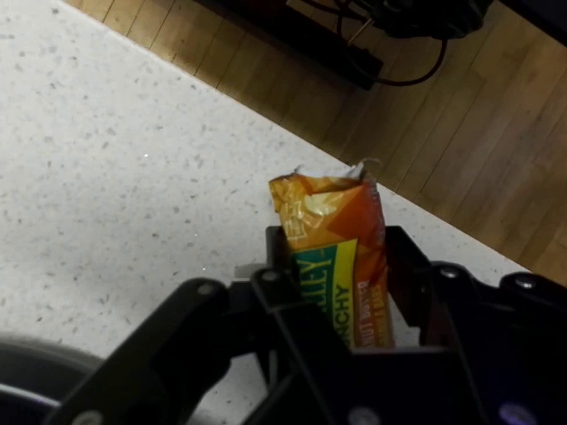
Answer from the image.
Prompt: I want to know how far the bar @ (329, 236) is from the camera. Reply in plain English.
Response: The bar @ (329, 236) sits 15.4 centimetres from the camera.

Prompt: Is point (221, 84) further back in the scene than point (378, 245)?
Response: Yes

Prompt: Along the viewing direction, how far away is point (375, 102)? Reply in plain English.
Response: Measured from the camera, point (375, 102) is 110.0 centimetres away.

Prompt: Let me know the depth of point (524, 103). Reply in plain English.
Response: Point (524, 103) lies at roughly 117.9 centimetres from the camera.

